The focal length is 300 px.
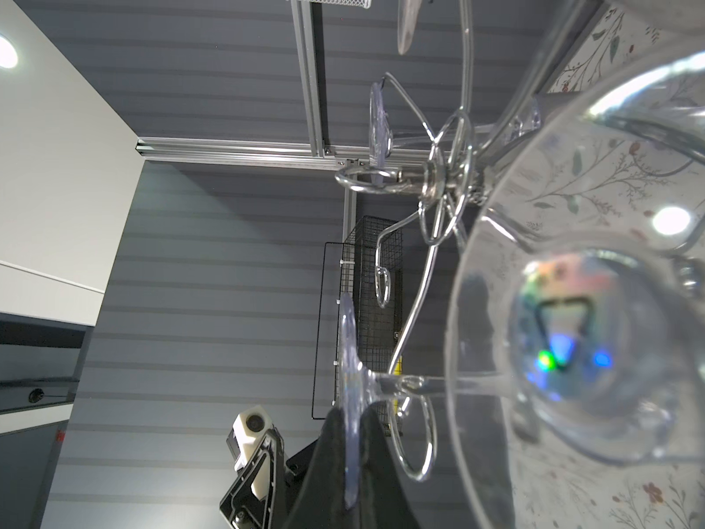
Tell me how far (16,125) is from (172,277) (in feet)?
4.110

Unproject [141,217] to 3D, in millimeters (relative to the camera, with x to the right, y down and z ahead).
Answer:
(-535, -113, 754)

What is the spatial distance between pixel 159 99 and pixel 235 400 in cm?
64.8

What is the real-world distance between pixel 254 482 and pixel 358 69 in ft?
2.057

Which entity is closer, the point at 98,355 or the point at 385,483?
the point at 385,483

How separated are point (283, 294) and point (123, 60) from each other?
0.545 metres

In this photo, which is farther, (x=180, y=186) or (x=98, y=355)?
(x=180, y=186)

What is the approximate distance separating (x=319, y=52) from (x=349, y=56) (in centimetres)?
5.6

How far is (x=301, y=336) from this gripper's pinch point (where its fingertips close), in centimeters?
60.7

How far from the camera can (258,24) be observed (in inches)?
19.84

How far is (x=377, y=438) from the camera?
0.080 meters

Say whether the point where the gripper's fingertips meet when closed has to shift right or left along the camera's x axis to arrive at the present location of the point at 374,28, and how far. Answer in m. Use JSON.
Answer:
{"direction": "right", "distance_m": 0.039}

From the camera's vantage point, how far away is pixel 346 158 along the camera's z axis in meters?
0.791

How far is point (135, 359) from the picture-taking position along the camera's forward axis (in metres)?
0.657

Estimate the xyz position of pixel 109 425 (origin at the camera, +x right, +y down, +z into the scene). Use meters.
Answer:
(-0.500, 0.310, 0.620)

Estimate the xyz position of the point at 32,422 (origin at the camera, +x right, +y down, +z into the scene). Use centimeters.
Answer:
(-178.4, 82.4, 167.4)

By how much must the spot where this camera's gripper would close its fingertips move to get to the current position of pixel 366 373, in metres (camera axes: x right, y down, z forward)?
(0.005, -0.014, 0.005)

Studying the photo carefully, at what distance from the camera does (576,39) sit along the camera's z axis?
0.483 meters

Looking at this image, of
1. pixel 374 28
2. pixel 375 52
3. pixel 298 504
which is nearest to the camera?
pixel 298 504

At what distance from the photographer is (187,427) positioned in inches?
24.51

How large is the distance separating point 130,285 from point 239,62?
53.0cm

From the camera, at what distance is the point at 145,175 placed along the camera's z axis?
79.0 centimetres

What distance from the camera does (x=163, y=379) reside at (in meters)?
0.647

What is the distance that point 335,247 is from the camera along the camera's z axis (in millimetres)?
745

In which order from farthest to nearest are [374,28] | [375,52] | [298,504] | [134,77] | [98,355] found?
[98,355] → [134,77] → [375,52] → [374,28] → [298,504]

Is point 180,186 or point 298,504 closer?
point 298,504

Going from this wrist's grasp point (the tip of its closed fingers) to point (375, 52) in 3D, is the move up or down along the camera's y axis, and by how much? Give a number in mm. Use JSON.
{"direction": "up", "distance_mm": 418}
